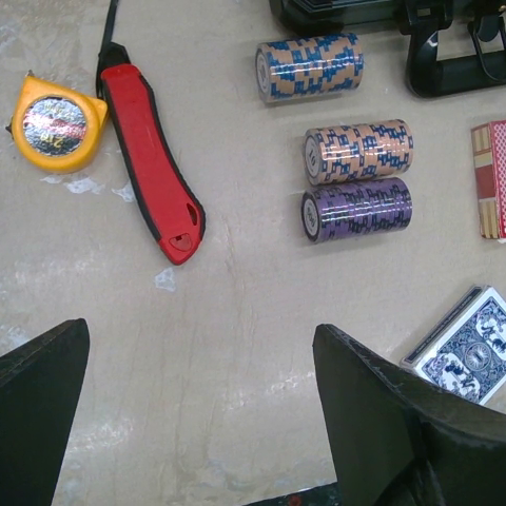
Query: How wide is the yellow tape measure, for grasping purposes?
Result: 0.056 m.
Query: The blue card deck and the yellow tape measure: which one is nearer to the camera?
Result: The yellow tape measure.
